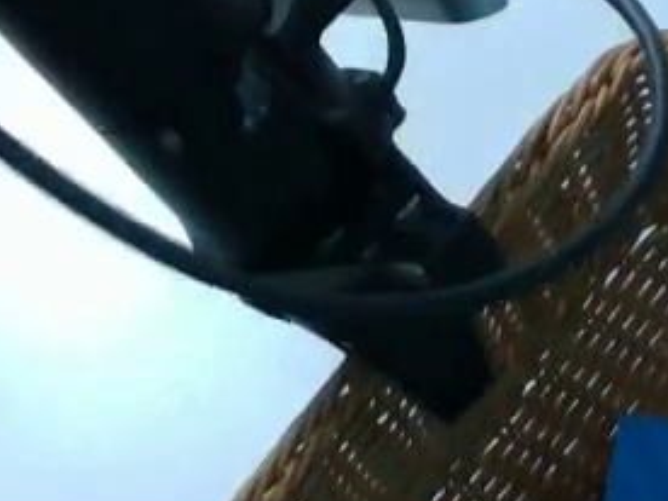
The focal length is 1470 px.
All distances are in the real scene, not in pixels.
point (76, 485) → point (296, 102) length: 8.9 inches
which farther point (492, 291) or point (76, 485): Point (76, 485)
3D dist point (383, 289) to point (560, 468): 6.2 inches
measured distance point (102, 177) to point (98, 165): 0.3 inches
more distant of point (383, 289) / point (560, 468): Point (560, 468)
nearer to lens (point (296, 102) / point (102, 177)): Point (296, 102)
